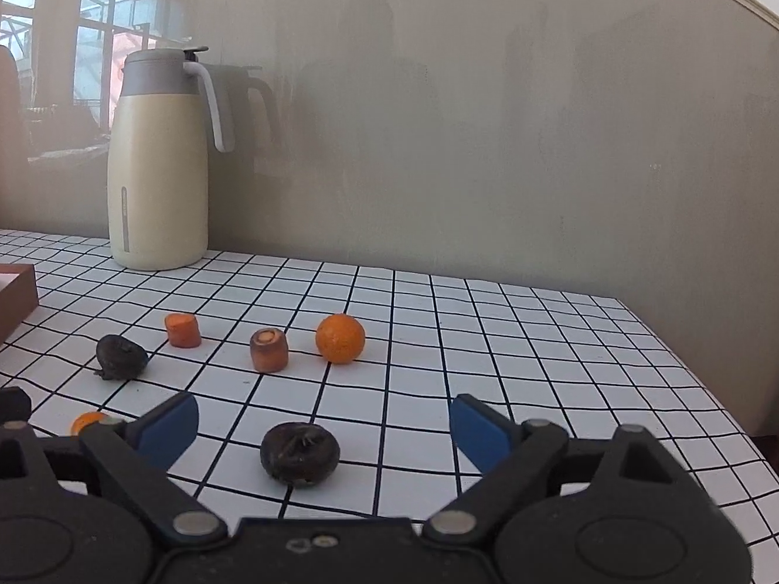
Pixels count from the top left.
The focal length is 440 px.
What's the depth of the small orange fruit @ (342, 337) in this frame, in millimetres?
334 millimetres
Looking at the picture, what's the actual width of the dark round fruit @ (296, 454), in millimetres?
43 millimetres
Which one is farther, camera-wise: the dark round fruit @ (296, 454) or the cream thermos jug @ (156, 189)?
The cream thermos jug
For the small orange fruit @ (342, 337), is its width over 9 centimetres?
No
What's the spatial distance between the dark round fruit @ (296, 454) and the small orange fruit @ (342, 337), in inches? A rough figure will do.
5 inches
